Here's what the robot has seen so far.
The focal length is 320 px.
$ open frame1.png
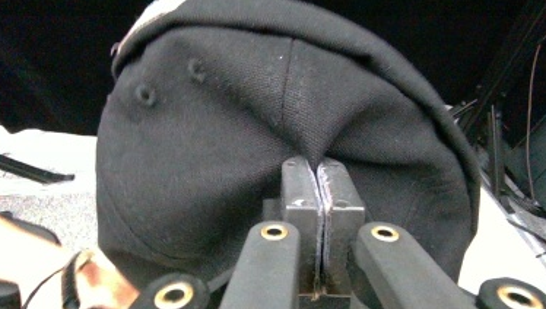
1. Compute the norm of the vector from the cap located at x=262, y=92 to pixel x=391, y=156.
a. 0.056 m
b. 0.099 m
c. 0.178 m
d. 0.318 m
a
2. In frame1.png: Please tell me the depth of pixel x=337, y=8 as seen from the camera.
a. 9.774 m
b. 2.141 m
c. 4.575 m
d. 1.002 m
d
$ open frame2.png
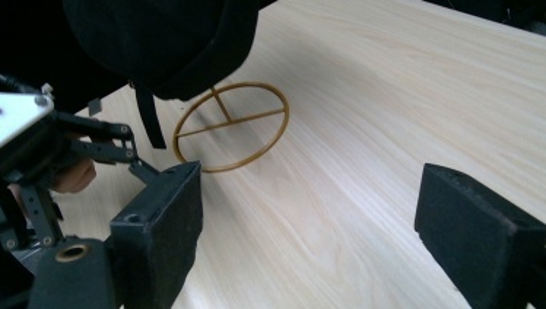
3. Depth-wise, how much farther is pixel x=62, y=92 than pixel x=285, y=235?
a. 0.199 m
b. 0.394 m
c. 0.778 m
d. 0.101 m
c
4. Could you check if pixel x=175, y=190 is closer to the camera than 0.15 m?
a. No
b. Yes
b
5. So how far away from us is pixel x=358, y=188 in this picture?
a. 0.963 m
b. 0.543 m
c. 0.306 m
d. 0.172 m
c
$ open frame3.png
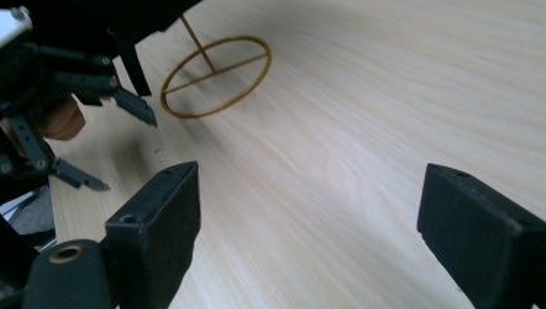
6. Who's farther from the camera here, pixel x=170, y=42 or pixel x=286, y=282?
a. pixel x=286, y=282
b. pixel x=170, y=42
b
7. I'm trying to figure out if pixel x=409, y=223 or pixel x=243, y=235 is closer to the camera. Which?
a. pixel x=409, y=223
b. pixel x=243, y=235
a
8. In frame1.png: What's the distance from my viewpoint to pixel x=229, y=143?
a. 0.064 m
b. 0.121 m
b
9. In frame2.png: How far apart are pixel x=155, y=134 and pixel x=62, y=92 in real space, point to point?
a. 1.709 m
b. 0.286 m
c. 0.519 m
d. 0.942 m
d
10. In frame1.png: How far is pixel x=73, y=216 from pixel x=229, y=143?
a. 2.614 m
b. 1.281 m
b
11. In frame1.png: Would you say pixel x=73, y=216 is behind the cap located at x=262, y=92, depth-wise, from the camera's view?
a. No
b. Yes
b
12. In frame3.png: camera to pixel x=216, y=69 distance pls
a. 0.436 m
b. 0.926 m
a
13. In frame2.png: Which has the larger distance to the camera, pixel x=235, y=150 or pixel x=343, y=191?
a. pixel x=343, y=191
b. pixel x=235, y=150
b
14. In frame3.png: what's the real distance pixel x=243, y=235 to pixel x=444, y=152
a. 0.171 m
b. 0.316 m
a
